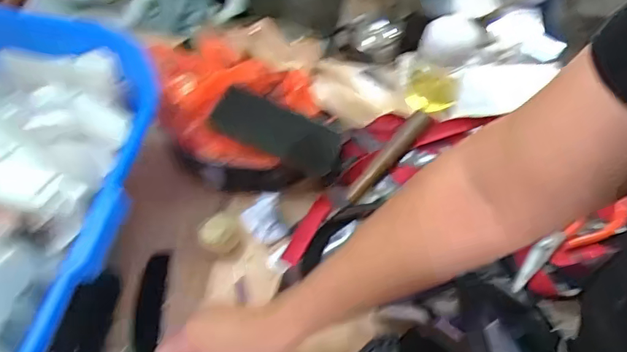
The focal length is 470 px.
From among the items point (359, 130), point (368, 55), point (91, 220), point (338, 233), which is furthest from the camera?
point (368, 55)

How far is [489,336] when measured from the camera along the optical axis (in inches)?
19.10

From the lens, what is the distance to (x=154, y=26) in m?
1.30

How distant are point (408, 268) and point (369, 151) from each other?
0.25 meters

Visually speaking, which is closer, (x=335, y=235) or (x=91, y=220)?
(x=91, y=220)

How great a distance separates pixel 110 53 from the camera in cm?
56.9

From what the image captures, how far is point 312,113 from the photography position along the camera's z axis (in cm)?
60.9

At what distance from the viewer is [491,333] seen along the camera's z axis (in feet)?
1.59

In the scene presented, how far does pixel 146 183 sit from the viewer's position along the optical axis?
59.9 centimetres

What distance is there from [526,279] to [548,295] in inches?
1.05

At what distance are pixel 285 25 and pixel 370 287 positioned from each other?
0.49 metres

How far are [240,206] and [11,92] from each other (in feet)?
1.02

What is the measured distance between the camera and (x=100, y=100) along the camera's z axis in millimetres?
566

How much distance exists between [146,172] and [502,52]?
782 millimetres

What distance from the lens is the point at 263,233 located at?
0.59 metres

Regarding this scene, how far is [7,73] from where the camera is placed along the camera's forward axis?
564mm

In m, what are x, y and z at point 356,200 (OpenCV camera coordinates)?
(0.053, 0.030, 0.580)

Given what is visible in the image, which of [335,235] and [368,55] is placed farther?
[368,55]

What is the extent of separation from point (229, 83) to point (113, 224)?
0.804 ft

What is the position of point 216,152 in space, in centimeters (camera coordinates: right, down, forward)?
(-11.8, -2.9, 57.2)

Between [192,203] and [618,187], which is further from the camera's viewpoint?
[192,203]

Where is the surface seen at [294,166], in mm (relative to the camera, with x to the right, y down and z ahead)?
(-24, -12, 596)

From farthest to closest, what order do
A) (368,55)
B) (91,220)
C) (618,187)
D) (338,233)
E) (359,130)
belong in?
(368,55)
(359,130)
(338,233)
(91,220)
(618,187)
